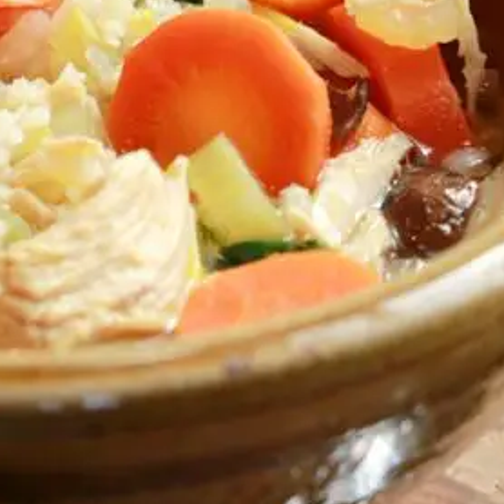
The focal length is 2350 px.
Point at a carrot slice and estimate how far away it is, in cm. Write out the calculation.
Position in the image: (223, 96)
Opposite edges: (124, 71), (330, 124)
Span in the image = sqrt((330 - 124)**2 + (124 - 71)**2) = 213 px
True span ~ 3.0 cm
Depth = focal length * true span / span in the image = 2350 * 3.0 / 213 = 33.1 cm
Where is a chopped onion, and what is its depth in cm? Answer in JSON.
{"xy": [421, 19], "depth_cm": 34.6}
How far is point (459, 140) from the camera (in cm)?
34.6
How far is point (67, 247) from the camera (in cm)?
28.6
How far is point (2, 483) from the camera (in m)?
0.25
